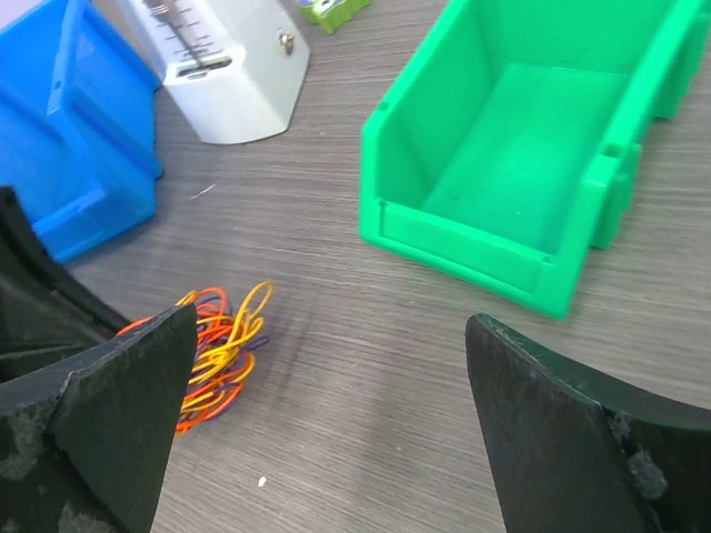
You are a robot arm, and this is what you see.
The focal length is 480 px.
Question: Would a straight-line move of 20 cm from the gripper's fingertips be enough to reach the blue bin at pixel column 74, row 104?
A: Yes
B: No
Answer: B

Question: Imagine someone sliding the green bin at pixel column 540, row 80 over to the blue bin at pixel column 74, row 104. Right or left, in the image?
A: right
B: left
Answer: B

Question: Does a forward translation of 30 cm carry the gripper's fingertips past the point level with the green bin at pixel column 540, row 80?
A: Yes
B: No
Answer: A

